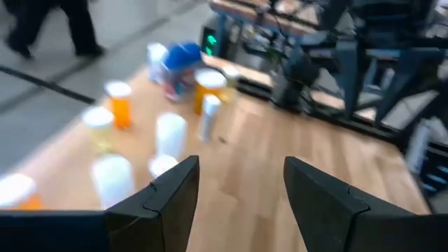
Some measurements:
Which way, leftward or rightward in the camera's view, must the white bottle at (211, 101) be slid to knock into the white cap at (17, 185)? leftward
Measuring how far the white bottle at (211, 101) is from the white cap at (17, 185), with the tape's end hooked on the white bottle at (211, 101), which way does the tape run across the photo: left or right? left
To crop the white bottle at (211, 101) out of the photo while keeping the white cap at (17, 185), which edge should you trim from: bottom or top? top
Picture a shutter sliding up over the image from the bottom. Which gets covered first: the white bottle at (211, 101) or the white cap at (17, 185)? the white cap
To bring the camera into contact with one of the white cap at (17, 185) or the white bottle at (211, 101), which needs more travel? the white bottle
